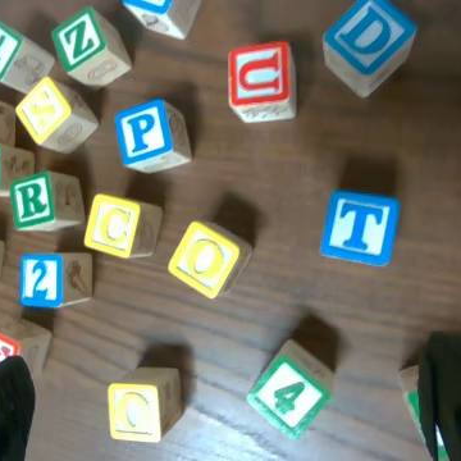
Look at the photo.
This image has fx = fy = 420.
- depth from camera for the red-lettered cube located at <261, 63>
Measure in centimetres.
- ~20.4 cm
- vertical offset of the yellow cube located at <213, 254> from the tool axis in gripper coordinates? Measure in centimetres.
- down by 2.7 cm
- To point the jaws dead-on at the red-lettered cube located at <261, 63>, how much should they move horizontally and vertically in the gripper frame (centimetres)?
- right by 2.3 cm, up by 6.0 cm
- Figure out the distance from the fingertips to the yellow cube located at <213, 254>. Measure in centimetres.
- ~11.6 cm
